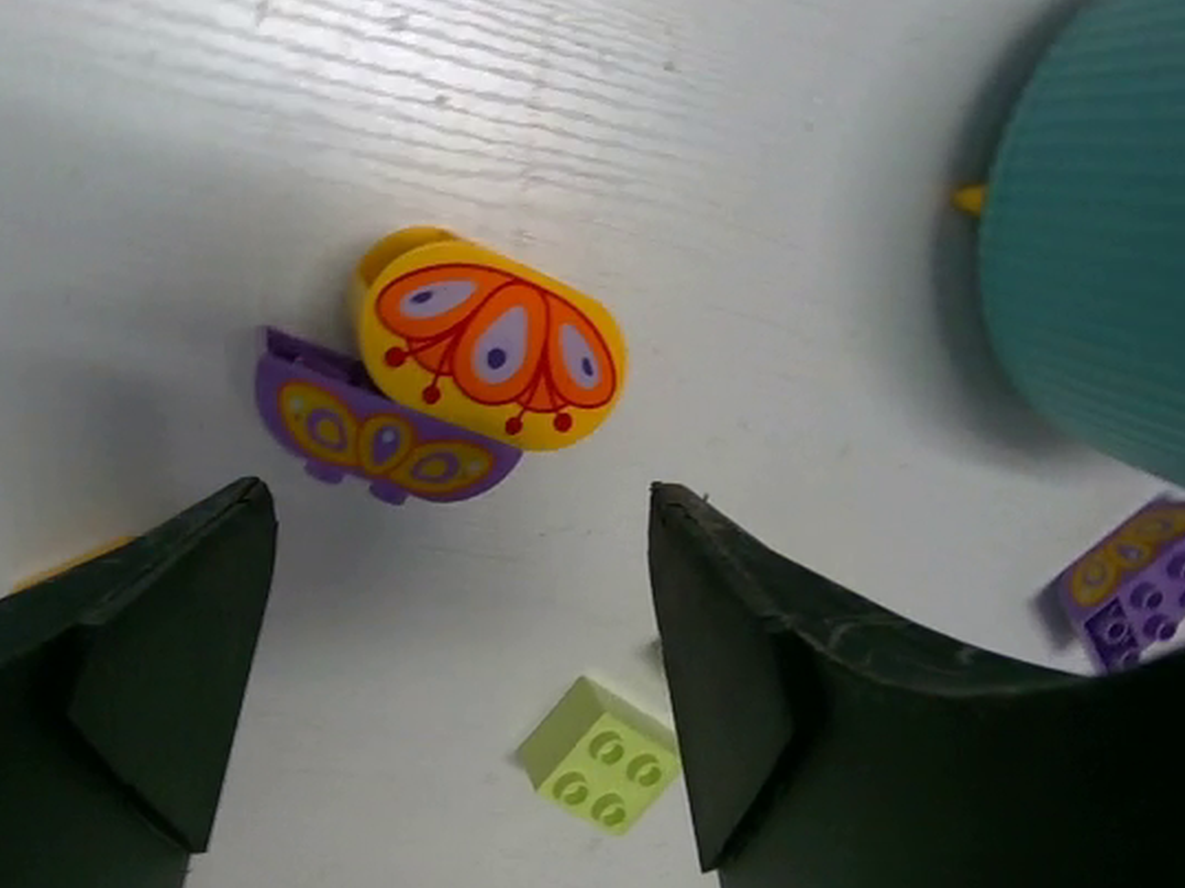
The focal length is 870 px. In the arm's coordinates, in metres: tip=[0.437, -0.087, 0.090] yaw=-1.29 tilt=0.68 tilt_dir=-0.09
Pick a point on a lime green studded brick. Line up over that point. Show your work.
Lime green studded brick: pixel (601, 757)
Going straight down, the gripper lands at: (409, 427)
Error right in the picture ≈ 0.056 m
Error up in the picture ≈ -0.108 m
Picture right, in the arm's axes = (cos(yaw), sin(yaw)) = (cos(-1.29), sin(-1.29)) = (0.277, -0.961)
Picture up, in the arm's axes = (-sin(yaw), cos(yaw)) = (0.961, 0.277)
Move = error right × picture right + error up × picture up = 0.056 × (0.277, -0.961) + (-0.108) × (0.961, 0.277) = (-0.088, -0.084) m
Goal = tip + move = (0.437, -0.087) + (-0.088, -0.084) = (0.349, -0.171) m
Length of the move = √((-0.088)² + (-0.084)²) = 0.122 m
Already lined up (within 0.02 m)? 0.122 ≥ 0.02, so no
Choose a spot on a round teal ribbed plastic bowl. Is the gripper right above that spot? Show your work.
Round teal ribbed plastic bowl: pixel (1093, 229)
Going straight down, the gripper lands at: (409, 427)
Error right in the picture ≈ 0.150 m
Error up in the picture ≈ 0.043 m
Picture right, in the arm's axes = (cos(yaw), sin(yaw)) = (cos(-1.29), sin(-1.29)) = (0.277, -0.961)
Picture up, in the arm's axes = (-sin(yaw), cos(yaw)) = (0.961, 0.277)
Move = error right × picture right + error up × picture up = 0.150 × (0.277, -0.961) + 0.043 × (0.961, 0.277) = (0.083, -0.132) m
Goal = tip + move = (0.437, -0.087) + (0.083, -0.132) = (0.520, -0.219) m
Length of the move = √(0.083² + (-0.132)²) = 0.156 m
Lined up (within 0.02 m)? 0.156 ≥ 0.02, so no
